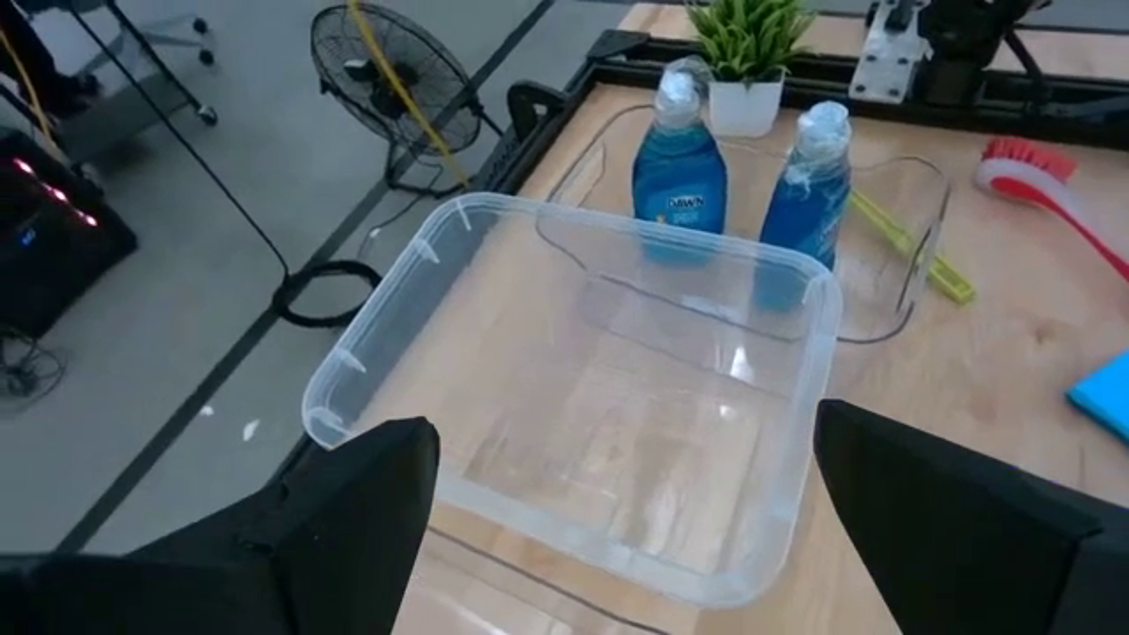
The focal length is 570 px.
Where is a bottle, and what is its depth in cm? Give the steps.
Location: (680, 182)
Endpoints: (641, 147), (717, 147)
Apparent span = 717 - 641 = 76 px
True span ~ 5.6 cm
Depth = focal length * true span / apparent span = 570 * 5.6 / 76 = 42.0 cm
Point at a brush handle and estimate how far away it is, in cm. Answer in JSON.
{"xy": [1009, 186], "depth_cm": 46.7}
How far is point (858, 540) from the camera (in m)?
0.093
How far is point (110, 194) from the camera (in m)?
2.383
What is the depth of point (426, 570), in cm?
39.0
